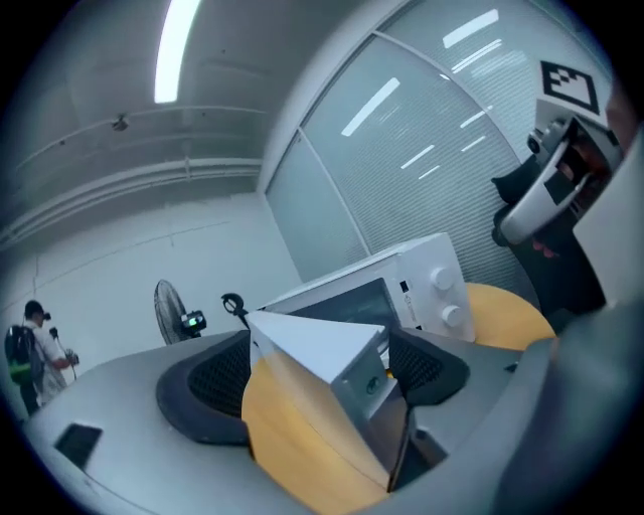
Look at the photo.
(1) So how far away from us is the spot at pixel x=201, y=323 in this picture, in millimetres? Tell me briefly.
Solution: Relative to the camera, the spot at pixel x=201, y=323 sits at a depth of 926 mm.
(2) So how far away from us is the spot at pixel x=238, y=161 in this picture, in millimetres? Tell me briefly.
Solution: Relative to the camera, the spot at pixel x=238, y=161 sits at a depth of 1656 mm.
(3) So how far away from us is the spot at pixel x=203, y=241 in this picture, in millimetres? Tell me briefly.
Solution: Relative to the camera, the spot at pixel x=203, y=241 sits at a depth of 1602 mm.
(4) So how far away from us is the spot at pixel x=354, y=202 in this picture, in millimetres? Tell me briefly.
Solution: Relative to the camera, the spot at pixel x=354, y=202 sits at a depth of 1096 mm.
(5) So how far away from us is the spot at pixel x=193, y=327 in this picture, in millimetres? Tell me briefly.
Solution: Relative to the camera, the spot at pixel x=193, y=327 sits at a depth of 875 mm.
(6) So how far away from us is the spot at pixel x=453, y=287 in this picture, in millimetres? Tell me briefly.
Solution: Relative to the camera, the spot at pixel x=453, y=287 sits at a depth of 219 mm.
